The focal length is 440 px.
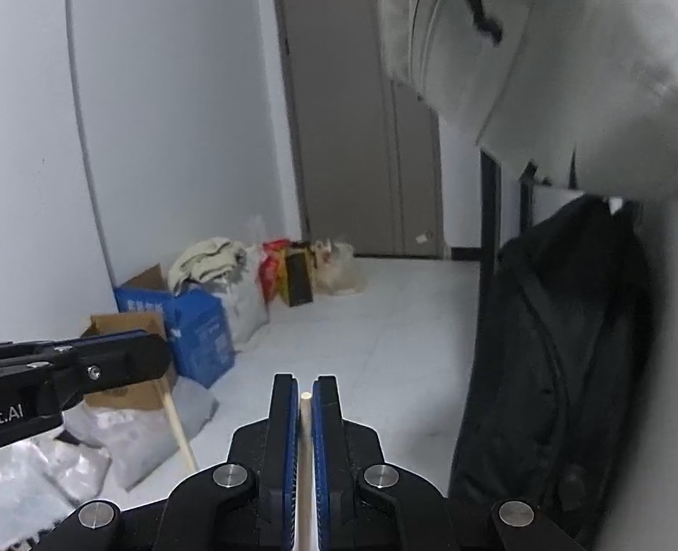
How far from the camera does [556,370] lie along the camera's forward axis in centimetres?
27.5

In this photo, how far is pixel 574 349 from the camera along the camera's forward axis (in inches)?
10.83

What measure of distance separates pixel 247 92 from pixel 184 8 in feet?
2.042

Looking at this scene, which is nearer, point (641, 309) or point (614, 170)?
point (614, 170)

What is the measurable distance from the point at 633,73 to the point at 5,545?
1.149 m

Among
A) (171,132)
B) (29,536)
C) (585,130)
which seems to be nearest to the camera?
(585,130)

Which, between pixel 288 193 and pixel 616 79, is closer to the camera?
pixel 616 79

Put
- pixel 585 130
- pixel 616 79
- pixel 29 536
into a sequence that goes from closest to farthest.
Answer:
pixel 616 79 → pixel 585 130 → pixel 29 536

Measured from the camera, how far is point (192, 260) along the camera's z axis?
56.33 inches

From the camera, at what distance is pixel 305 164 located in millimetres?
2480

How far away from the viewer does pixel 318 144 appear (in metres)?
2.412

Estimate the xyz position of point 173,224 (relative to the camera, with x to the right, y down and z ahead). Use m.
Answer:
(-0.644, -0.199, 1.602)

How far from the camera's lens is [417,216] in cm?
239.0

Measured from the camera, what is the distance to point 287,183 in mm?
2495

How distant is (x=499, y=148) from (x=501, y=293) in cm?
16.7

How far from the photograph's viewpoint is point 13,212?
2.972ft

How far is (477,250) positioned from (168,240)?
5.241 ft

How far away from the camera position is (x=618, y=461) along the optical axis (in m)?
0.303

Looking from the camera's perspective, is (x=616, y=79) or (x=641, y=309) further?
(x=641, y=309)

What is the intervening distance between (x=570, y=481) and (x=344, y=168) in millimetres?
2272

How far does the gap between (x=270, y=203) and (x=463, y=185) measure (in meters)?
1.067

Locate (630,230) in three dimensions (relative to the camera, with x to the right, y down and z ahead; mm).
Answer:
(232, -35, 287)

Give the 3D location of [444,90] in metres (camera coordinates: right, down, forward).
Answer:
(0.063, -0.108, 0.235)
